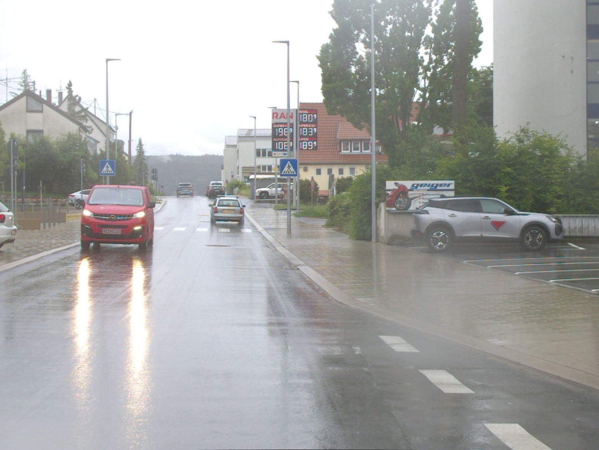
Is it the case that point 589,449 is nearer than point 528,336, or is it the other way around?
point 589,449

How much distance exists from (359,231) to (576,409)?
1608 inches

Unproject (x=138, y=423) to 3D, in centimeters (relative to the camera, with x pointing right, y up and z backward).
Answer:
(-109, -134, -873)

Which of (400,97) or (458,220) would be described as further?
(400,97)

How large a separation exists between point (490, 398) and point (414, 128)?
148 feet

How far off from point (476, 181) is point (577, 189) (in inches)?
127

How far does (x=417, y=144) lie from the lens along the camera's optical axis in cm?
4734

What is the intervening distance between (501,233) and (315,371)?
1886 cm

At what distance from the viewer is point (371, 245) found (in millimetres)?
45045

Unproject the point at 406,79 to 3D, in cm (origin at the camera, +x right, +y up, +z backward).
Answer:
(444, 597, -5320)

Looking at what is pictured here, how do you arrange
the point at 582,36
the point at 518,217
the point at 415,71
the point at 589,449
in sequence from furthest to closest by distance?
the point at 415,71
the point at 582,36
the point at 518,217
the point at 589,449

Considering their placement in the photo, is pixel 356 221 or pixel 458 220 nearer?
pixel 458 220

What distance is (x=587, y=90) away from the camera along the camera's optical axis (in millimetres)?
49522

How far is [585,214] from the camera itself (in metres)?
40.7

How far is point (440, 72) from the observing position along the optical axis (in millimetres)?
55587

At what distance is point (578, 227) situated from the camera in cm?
4069

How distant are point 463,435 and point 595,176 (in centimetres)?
3367

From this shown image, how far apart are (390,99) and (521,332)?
38.4 m

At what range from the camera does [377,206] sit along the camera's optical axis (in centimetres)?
4430

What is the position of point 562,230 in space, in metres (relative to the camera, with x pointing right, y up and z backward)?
(7.21, -0.14, -35.16)

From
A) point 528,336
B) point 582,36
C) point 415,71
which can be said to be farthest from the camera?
point 415,71

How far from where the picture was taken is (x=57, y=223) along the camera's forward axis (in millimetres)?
54989

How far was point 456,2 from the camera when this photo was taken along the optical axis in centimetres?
5361
